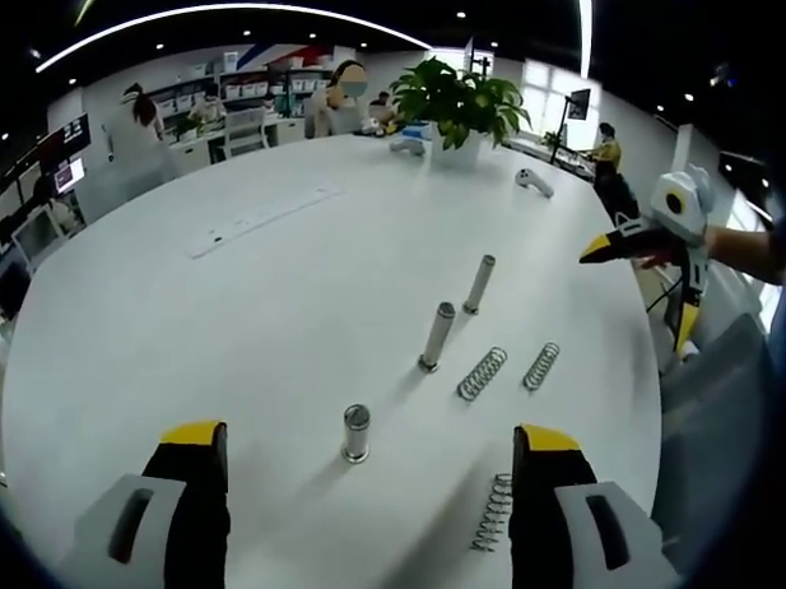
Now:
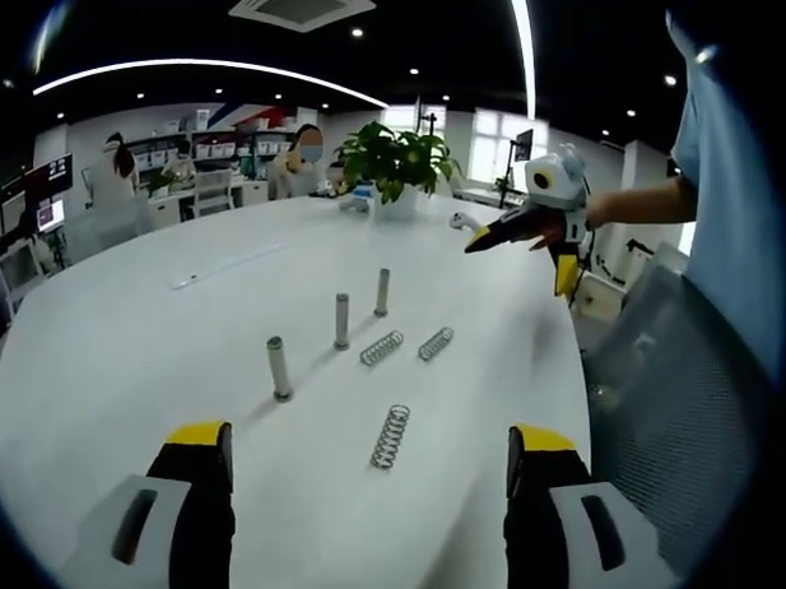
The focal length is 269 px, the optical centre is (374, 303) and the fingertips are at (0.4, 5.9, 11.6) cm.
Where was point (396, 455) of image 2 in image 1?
[500, 534]
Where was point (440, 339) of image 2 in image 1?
[545, 360]
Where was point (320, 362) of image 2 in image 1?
[400, 391]
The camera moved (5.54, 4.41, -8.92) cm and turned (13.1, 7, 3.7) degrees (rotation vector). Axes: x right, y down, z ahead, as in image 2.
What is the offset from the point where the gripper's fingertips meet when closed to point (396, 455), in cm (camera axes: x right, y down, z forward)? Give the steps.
Match in image 1: (500, 534)
Lens distortion: too large to triangulate
Depth ≈ 16.9 cm
Right of the camera ≈ 1.5 cm
Down from the camera ≈ 10.7 cm
Offset = (right, down, depth) - fingertips = (1.5, 10.7, 16.9) - (0.4, 5.9, 11.6) = (1.1, 4.8, 5.3) cm
Is that point where the fingertips would close? no
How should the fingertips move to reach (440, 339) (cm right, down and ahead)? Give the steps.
Match in image 1: (545, 360)
Lens distortion: too large to triangulate
Depth ≈ 28.1 cm
Right of the camera = (x - centre x) * depth / focal length = (440 - 374) * 28.1 / 269 = 6.9 cm
Down from the camera = (y - centre y) * depth / focal length = (339 - 303) * 28.1 / 269 = 3.8 cm
Offset = (right, down, depth) - fingertips = (6.9, 3.8, 28.1) - (0.4, 5.9, 11.6) = (6.5, -2.1, 16.5) cm
Is that point where the fingertips would close? no
